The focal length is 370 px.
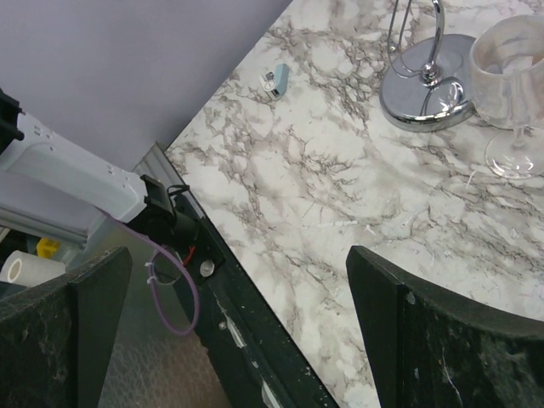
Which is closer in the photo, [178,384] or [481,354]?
[481,354]

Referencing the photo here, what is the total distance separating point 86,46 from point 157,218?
1.193ft

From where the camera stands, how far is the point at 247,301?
1.818 feet

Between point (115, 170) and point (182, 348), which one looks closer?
point (115, 170)

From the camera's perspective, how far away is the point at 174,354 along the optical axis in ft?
1.93

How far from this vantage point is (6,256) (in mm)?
2243

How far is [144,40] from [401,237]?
59.4 cm

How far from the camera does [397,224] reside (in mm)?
478

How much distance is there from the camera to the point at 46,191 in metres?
0.77

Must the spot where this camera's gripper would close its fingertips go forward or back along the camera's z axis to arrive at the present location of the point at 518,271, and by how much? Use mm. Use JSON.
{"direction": "forward", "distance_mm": 243}

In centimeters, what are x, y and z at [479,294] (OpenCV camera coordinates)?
(22.1, 9.7, 40.2)

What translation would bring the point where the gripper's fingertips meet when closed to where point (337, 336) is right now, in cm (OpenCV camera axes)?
(9.5, 14.5, 31.5)

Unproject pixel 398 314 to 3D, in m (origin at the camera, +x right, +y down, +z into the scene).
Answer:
(0.033, 0.030, 0.100)

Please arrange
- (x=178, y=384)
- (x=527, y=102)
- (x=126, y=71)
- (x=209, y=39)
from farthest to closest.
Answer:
(x=209, y=39) → (x=126, y=71) → (x=178, y=384) → (x=527, y=102)

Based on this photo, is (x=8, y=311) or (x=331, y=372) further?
(x=331, y=372)

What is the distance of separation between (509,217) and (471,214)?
0.121 ft

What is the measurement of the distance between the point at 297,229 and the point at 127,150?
1.581 ft

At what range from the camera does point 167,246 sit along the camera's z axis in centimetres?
62.6

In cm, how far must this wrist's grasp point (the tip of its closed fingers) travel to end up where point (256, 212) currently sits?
46.2

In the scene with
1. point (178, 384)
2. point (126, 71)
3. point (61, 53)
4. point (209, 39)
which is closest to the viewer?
point (178, 384)

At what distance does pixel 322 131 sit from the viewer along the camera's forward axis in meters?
0.60

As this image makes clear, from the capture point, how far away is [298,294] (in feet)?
1.69

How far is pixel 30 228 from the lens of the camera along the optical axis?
77.6cm

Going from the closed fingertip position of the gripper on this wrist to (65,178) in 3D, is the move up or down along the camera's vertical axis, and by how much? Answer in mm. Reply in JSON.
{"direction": "up", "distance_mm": 51}

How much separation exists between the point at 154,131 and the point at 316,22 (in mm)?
415

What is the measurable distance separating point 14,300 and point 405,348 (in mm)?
100

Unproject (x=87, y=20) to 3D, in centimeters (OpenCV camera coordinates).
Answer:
(-32.6, -32.5, 63.4)
